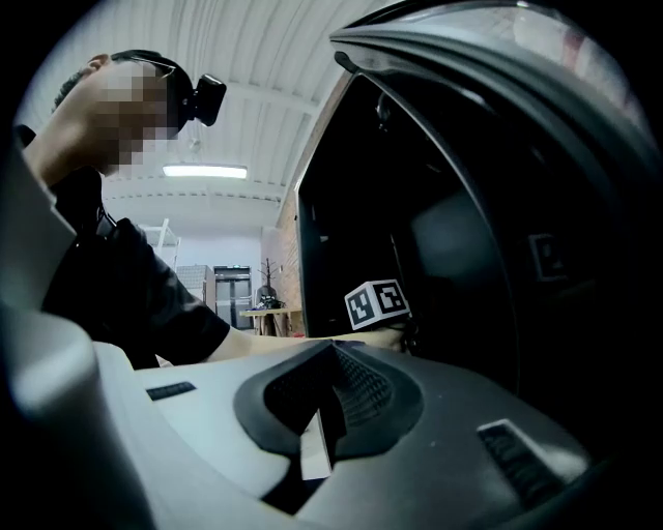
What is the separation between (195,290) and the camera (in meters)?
2.481

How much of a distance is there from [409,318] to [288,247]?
1.972 meters

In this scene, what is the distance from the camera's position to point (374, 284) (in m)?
0.251

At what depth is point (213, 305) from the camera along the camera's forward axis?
2.890 meters

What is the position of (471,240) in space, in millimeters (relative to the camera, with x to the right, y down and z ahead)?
(319, -49, 288)

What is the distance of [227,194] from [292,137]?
166.2 cm

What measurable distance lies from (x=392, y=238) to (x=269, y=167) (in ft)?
8.118

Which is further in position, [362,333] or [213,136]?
[213,136]

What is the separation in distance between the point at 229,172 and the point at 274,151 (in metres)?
0.699

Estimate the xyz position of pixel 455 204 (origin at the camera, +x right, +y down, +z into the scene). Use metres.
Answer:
(0.302, -0.143, 0.316)

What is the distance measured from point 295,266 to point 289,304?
0.596 m

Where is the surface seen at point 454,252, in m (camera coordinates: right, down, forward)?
(0.297, -0.025, 0.327)

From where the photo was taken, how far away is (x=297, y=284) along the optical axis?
1692 mm

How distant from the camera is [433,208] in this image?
368 mm

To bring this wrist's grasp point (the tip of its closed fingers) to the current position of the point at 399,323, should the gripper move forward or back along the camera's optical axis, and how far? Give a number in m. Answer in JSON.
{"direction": "forward", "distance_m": 0.143}

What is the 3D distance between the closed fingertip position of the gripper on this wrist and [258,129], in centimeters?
244.9

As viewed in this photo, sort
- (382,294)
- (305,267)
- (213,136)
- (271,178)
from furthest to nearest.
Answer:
(271,178), (213,136), (305,267), (382,294)

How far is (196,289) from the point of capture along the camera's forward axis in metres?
2.496

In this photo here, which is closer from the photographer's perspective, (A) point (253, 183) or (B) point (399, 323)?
(B) point (399, 323)

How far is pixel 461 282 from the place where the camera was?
310mm

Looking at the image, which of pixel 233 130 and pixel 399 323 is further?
pixel 233 130

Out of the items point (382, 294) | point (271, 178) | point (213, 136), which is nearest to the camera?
point (382, 294)

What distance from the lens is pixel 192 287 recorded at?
8.100 ft

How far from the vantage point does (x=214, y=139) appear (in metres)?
1.460

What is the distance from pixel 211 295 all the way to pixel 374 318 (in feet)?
12.544

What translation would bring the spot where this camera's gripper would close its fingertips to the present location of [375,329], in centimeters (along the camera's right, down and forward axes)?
(7.9, 6.2, 14.2)

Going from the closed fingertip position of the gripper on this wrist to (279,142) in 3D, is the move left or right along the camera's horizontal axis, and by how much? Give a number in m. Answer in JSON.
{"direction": "left", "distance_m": 0.727}
